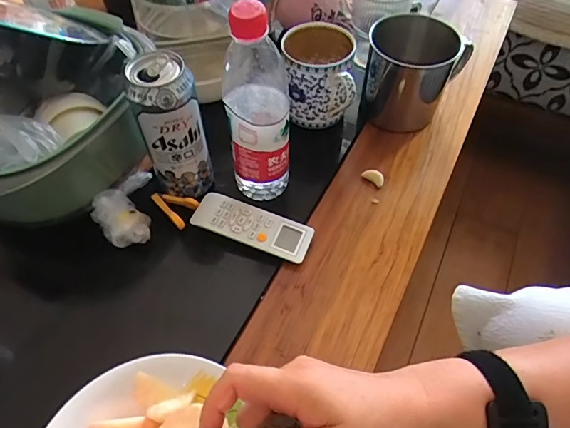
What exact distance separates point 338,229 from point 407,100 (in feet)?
0.728

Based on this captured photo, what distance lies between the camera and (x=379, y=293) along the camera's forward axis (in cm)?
44.7

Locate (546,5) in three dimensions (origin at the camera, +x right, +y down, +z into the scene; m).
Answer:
(0.453, -0.360, 0.735)

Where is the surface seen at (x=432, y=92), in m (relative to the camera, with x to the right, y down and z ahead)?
(0.200, -0.165, 0.577)

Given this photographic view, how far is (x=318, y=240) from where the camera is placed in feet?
1.584

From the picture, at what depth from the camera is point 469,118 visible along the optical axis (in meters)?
0.622

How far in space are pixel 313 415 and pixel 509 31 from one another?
2.723 feet

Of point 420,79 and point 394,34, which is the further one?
point 394,34

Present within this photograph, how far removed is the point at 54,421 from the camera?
34.0 cm

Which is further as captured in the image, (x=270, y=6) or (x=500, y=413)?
(x=270, y=6)

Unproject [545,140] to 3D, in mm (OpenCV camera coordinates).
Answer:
(568, -161, 927)

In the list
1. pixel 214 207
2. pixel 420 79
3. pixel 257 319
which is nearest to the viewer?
pixel 257 319

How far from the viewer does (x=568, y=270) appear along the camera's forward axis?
39.40 inches

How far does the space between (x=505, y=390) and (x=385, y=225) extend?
0.851ft

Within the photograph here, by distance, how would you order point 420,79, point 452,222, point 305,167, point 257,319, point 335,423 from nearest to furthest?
1. point 335,423
2. point 257,319
3. point 420,79
4. point 305,167
5. point 452,222

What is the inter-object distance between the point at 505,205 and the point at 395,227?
0.617 metres

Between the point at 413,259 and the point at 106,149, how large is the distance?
36.9cm

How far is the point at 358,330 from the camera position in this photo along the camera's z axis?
0.424 metres

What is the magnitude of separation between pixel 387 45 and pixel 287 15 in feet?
0.588

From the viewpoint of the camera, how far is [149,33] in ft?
1.750

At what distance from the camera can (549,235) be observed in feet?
3.242

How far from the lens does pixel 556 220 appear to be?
976 mm

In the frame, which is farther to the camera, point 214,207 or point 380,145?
point 380,145
